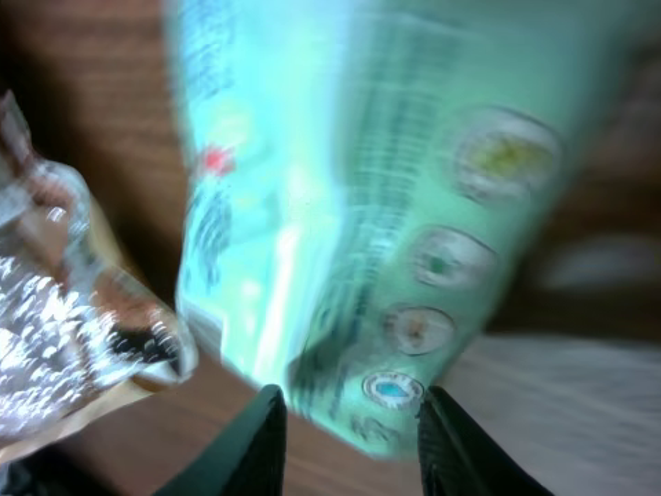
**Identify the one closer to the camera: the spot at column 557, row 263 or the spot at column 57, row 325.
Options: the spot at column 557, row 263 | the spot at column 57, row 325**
the spot at column 557, row 263

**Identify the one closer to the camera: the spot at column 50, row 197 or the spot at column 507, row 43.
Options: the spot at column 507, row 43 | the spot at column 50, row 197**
the spot at column 507, row 43

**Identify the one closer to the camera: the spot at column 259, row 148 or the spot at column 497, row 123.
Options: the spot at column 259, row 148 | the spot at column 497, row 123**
the spot at column 497, row 123

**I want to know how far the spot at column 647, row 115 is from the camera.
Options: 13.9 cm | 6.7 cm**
6.7 cm

